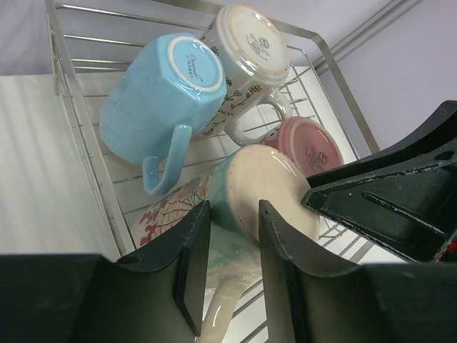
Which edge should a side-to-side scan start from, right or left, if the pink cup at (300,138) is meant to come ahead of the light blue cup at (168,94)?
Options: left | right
right
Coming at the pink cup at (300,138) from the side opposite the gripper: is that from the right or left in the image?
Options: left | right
right
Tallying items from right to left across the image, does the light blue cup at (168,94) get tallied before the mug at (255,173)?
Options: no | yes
no
